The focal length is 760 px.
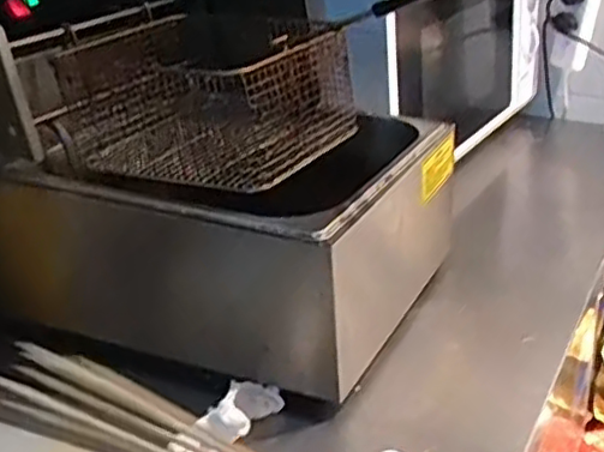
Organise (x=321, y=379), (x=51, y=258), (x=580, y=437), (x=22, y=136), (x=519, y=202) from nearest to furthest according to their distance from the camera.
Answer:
(x=321, y=379) → (x=22, y=136) → (x=51, y=258) → (x=580, y=437) → (x=519, y=202)

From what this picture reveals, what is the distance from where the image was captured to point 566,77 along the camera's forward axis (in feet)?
3.558

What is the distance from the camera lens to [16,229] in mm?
750

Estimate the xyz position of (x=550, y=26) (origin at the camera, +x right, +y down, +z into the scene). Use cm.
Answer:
(35.7, -28.8, 106.1)

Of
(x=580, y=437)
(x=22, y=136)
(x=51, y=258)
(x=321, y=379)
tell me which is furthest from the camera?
(x=580, y=437)

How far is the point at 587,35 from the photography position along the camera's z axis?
3.414 feet

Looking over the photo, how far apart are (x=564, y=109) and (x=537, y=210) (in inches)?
6.70

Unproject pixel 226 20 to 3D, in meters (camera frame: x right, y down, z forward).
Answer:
(-0.073, -0.208, 0.799)

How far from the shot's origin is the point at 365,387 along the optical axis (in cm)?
64.3

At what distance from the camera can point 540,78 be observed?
3.656 feet

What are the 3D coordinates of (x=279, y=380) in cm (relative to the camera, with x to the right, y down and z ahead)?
(-1.7, 12.5, 62.6)

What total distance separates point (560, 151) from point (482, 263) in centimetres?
21.5

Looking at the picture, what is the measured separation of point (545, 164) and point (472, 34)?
24.3 centimetres

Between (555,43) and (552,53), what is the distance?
0.049ft

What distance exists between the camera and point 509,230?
3.598 ft

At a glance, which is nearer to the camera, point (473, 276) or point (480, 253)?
point (473, 276)

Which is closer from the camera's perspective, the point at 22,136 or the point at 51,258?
the point at 22,136

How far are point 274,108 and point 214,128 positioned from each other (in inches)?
2.07

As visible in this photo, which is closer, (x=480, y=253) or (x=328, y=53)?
(x=328, y=53)

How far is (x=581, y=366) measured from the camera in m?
0.950

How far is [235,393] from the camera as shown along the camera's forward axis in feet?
1.924

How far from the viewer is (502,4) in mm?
1020

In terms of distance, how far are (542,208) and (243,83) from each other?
2.036ft
